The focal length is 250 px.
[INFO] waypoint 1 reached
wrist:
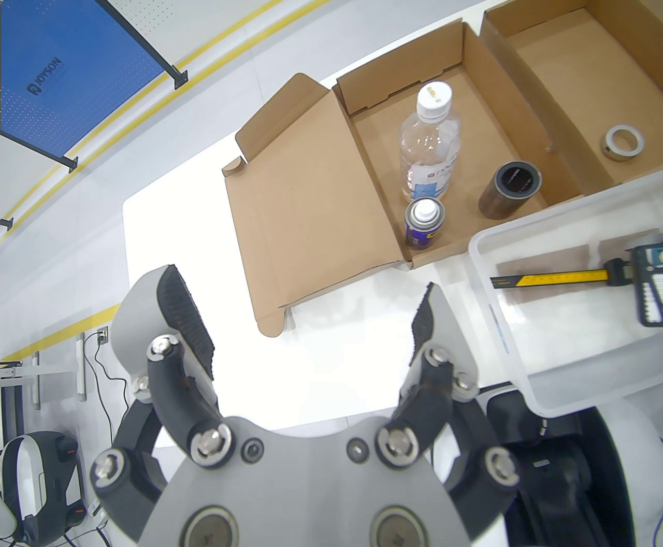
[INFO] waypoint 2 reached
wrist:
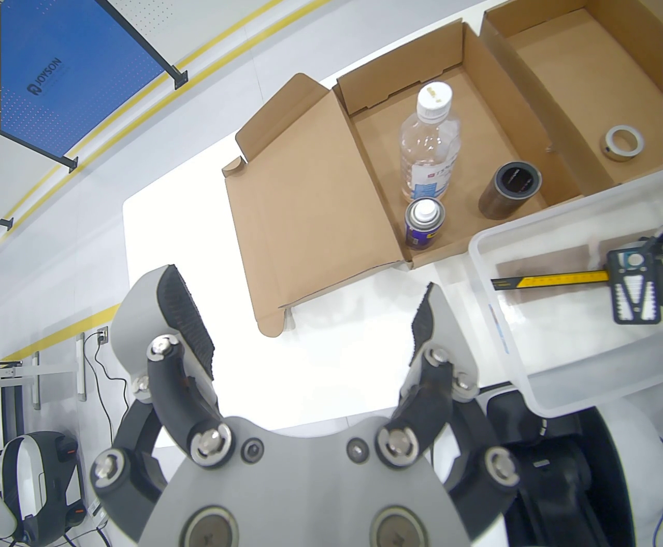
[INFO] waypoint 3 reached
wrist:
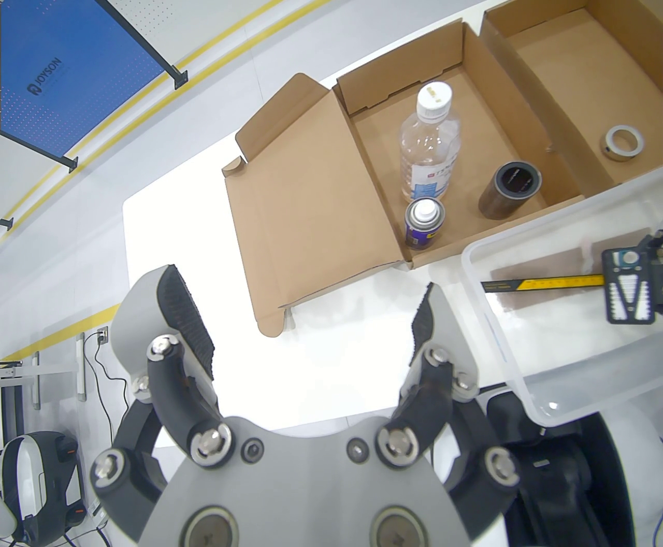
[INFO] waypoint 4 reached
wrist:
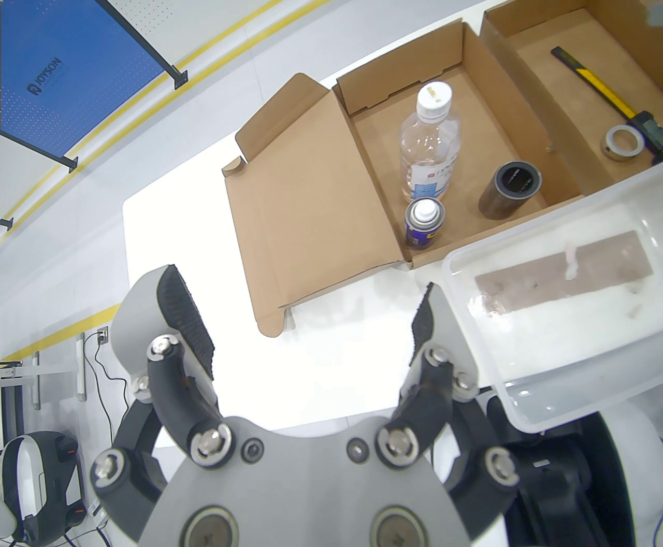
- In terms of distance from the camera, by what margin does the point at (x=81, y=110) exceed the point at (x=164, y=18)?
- 40.3 cm
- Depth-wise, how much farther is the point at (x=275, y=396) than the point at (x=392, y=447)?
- 36.1 cm
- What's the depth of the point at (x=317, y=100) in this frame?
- 40.5 cm
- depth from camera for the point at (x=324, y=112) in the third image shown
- 39.7 cm
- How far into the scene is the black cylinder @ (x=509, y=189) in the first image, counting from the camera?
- 30.6 cm
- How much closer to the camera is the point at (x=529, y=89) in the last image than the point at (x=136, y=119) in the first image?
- 171.6 cm
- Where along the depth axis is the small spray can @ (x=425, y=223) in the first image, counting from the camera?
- 28.4 cm
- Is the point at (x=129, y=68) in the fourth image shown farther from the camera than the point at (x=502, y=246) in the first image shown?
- Yes
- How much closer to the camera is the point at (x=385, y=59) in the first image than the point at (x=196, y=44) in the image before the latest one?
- 138.2 cm
